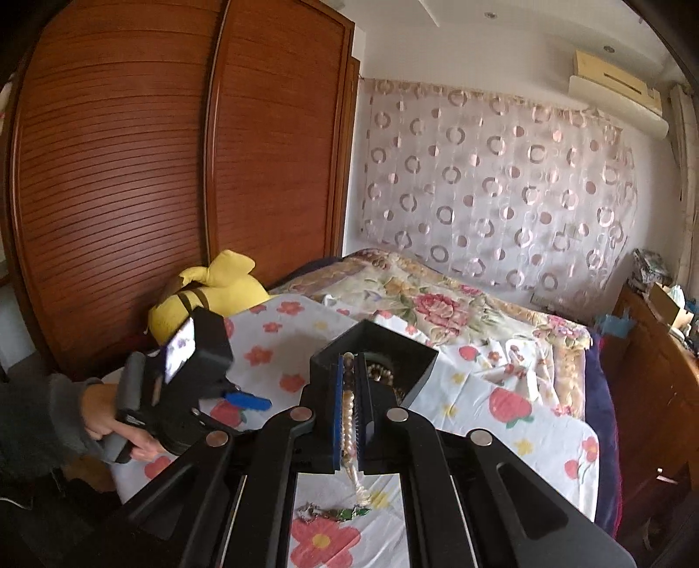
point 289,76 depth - 0.8 m
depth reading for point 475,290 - 1.3 m
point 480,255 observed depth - 1.9 m
